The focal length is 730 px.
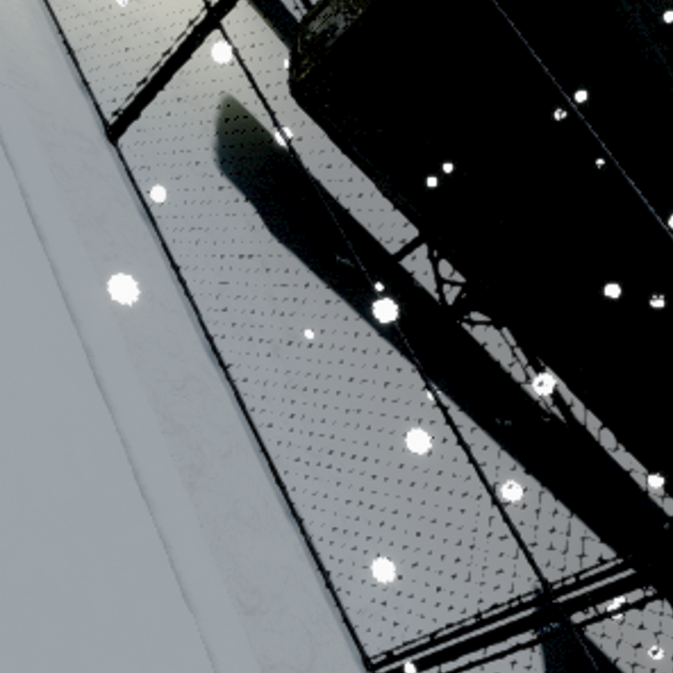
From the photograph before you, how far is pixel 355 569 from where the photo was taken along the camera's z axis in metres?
5.63

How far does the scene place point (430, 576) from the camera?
6839 mm

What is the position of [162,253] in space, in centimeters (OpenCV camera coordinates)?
(-151, -69, 610)

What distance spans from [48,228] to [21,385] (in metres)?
1.38

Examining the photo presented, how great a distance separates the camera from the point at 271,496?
530 centimetres

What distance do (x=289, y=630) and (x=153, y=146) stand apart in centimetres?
482

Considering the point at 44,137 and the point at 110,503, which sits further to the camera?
the point at 44,137

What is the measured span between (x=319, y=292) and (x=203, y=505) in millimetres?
4416

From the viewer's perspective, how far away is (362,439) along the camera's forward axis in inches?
289

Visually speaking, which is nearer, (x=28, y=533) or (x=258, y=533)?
(x=28, y=533)

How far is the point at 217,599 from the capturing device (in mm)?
3978

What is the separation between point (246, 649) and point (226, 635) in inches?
6.7

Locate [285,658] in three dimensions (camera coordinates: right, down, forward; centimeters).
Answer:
(-34, 202, 442)

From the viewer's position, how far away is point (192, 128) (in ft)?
26.9

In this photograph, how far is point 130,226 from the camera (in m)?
5.95

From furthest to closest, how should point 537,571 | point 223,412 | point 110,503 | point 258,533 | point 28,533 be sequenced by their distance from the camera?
point 223,412, point 258,533, point 537,571, point 110,503, point 28,533

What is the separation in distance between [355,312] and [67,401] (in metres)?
5.59

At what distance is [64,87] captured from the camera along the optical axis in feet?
21.1

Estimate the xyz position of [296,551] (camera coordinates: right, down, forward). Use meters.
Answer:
(-0.31, 1.56, 5.16)

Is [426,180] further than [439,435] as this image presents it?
No

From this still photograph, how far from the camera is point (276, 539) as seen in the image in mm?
5055

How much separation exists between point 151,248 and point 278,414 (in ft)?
5.75

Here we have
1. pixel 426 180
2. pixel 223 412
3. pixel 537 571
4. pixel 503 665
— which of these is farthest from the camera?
pixel 426 180
